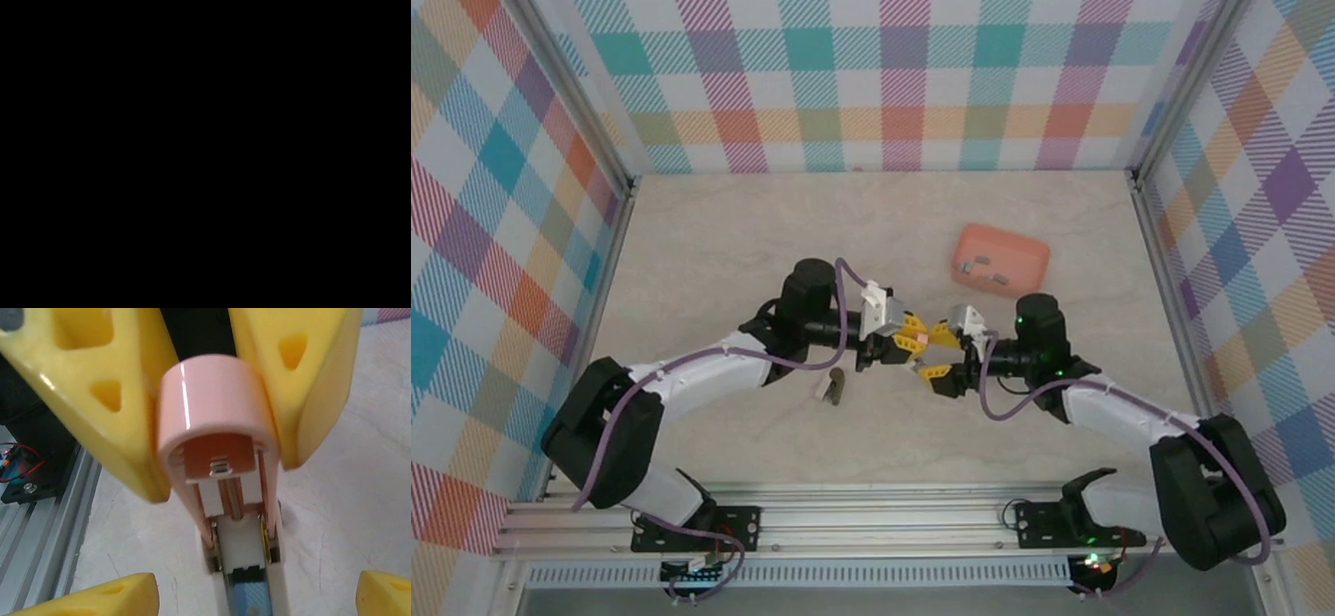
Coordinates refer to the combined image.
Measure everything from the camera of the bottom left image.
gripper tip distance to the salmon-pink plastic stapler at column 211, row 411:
2.5 inches
